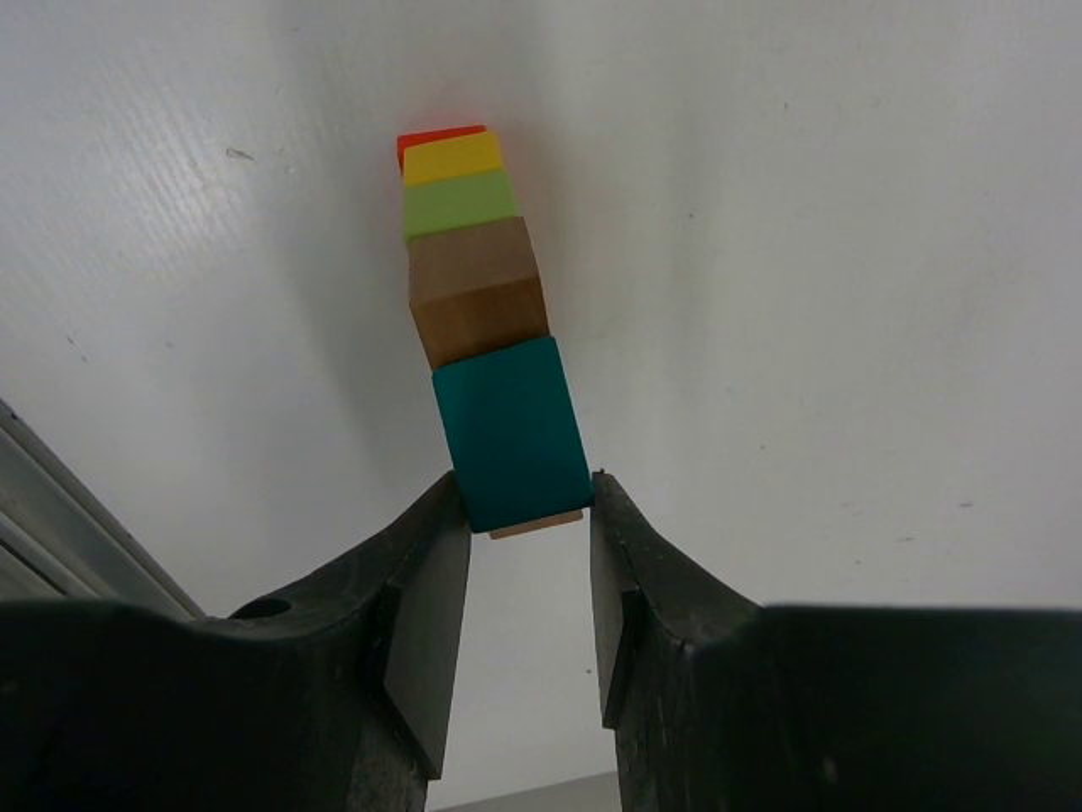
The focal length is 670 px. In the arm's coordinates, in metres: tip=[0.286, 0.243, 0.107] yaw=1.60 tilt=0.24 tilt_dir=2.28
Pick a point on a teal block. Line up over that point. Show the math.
Teal block: pixel (504, 401)
Spot straight below the gripper: (529, 486)
Gap right in the picture ≈ -0.004 m
Gap up in the picture ≈ 0.026 m
Picture right, in the arm's axes = (cos(yaw), sin(yaw)) = (cos(1.60), sin(1.60)) = (-0.029, 1.000)
Picture up, in the arm's axes = (-sin(yaw), cos(yaw)) = (-1.000, -0.029)
Move = gap right × picture right + gap up × picture up = -0.004 × (-0.029, 1.000) + 0.026 × (-1.000, -0.029) = (-0.026, -0.005) m
New position = tip + move = (0.286, 0.243) + (-0.026, -0.005) = (0.260, 0.238) m
Length of the move = √((-0.026)² + (-0.005)²) = 0.026 m
Lined up before moving (within 0.02 m)? 0.026 ≥ 0.02, so no
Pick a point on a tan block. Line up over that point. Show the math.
Tan block: pixel (475, 279)
Spot straight below the gripper: (529, 486)
Gap right in the picture ≈ -0.007 m
Gap up in the picture ≈ 0.048 m
Picture right, in the arm's axes = (cos(yaw), sin(yaw)) = (cos(1.60), sin(1.60)) = (-0.029, 1.000)
Picture up, in the arm's axes = (-sin(yaw), cos(yaw)) = (-1.000, -0.029)
Move = gap right × picture right + gap up × picture up = -0.007 × (-0.029, 1.000) + 0.048 × (-1.000, -0.029) = (-0.048, -0.008) m
New position = tip + move = (0.286, 0.243) + (-0.048, -0.008) = (0.238, 0.235) m
Length of the move = √((-0.048)² + (-0.008)²) = 0.049 m
Lined up before moving (within 0.02 m)? 0.049 ≥ 0.02, so no
